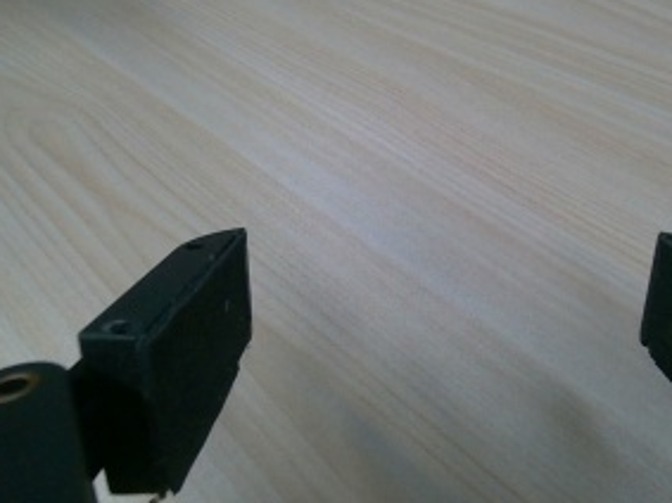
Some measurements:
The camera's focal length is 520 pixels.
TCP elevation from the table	2.9 cm
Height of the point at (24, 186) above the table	0.0 cm
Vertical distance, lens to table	12.5 cm
